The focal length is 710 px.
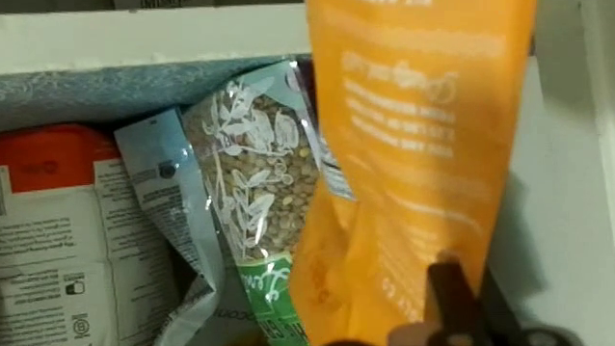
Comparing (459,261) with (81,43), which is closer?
(459,261)

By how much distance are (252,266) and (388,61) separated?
0.670 ft

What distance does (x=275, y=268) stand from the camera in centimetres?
33.9

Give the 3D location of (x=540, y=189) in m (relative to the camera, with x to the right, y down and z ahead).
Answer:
(0.145, 0.011, 0.437)

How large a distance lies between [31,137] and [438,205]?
0.291 m

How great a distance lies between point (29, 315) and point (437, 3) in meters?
0.321

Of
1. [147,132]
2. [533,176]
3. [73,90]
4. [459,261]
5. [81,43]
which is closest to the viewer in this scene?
[459,261]

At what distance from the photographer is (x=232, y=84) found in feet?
1.087

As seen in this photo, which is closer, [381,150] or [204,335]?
[381,150]

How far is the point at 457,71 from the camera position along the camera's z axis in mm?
145

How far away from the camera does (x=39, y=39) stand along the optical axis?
272mm

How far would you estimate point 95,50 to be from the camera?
0.281 m

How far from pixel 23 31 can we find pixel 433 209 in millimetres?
182

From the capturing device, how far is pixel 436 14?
0.145 metres

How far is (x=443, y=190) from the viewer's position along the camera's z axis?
0.515 feet

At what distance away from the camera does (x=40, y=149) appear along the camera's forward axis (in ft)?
1.279

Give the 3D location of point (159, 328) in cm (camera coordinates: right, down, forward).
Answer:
(-9.1, 9.6, 43.2)
